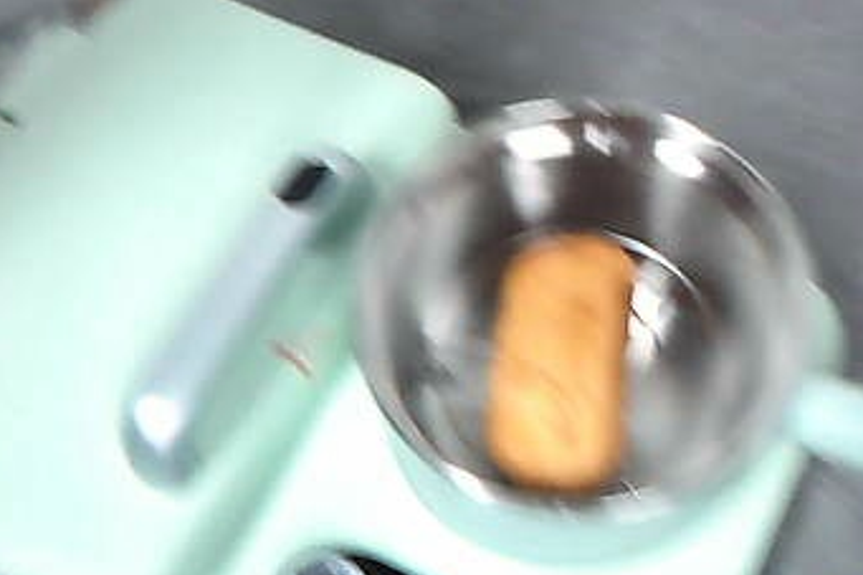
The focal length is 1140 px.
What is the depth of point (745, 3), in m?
0.61
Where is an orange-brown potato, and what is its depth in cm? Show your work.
Pixel: (558, 363)
Edge pixels: (488, 361), (627, 366)
Size in pixels = √((627 − 488)² + (366 − 361)²) = 139 px
Real size ≈ 4.7 cm
Depth = focal length × real size ÷ size in pixels = 1140 × 4.7 ÷ 139 = 38.5 cm
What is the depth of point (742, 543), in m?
0.44
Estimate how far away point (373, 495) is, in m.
0.45
